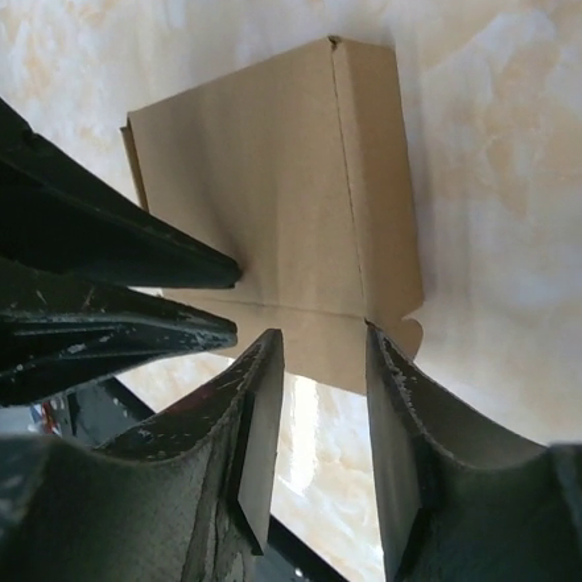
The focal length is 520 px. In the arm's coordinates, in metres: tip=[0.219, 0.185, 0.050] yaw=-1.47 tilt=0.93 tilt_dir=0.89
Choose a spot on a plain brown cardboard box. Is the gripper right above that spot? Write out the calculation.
Plain brown cardboard box: at (275, 162)
Spot straight below the gripper: (359, 325)
Offset right in the picture ≈ -0.035 m
Offset up in the picture ≈ 0.048 m
Picture right, in the arm's axes = (cos(yaw), sin(yaw)) = (cos(-1.47), sin(-1.47)) = (0.101, -0.995)
Picture up, in the arm's axes = (-sin(yaw), cos(yaw)) = (0.995, 0.101)
Move = offset right × picture right + offset up × picture up = -0.035 × (0.101, -0.995) + 0.048 × (0.995, 0.101) = (0.044, 0.040) m
Target = tip + move = (0.219, 0.185) + (0.044, 0.040) = (0.263, 0.225) m
Length of the move = √(0.044² + 0.040²) = 0.059 m
Lined up (within 0.02 m)? 0.059 ≥ 0.02, so no
